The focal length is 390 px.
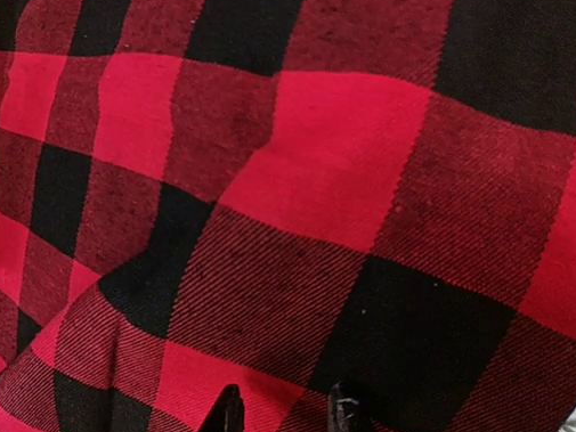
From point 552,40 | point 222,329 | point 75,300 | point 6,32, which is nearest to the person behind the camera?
point 552,40

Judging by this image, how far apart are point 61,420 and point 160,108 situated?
0.401 ft

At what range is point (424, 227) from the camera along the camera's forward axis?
0.079 metres

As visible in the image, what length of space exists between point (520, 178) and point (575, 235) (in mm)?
17

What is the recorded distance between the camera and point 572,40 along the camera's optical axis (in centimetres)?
6.5

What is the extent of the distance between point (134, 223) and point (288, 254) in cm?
5.5

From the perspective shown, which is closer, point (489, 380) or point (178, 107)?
point (489, 380)

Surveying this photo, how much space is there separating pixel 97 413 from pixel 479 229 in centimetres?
13.4

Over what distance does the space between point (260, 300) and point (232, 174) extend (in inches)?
1.30

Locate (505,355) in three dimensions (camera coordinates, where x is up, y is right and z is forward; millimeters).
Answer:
(-31, 47, 72)

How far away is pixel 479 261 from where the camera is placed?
7.4cm

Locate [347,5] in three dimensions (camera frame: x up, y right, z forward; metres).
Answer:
(0.053, 0.015, 0.087)

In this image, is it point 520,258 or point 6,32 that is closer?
point 520,258

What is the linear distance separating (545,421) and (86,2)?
8.17 inches

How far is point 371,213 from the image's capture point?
0.084 metres

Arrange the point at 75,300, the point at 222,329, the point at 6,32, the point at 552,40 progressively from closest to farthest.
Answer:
the point at 552,40 → the point at 222,329 → the point at 75,300 → the point at 6,32

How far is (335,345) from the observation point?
0.088 metres

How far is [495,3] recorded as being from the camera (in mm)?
73

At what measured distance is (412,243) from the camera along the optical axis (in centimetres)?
8.1

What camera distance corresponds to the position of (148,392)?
106 mm

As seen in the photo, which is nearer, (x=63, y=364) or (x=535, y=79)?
(x=535, y=79)

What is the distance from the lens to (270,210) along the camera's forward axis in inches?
3.54

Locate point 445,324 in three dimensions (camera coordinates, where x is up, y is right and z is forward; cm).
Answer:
(-2.4, 3.4, 7.8)
